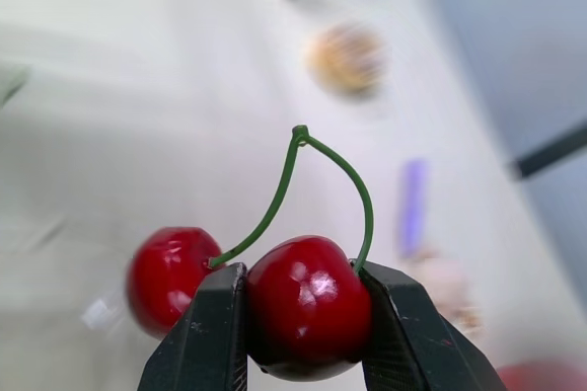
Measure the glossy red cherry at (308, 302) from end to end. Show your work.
Physical size: about 3.0 cm
Endpoints: (308, 236), (308, 380)
Size in the image = 380 - 236 = 144 px
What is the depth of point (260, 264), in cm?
8.8
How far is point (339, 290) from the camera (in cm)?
7.7
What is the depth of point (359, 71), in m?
0.43
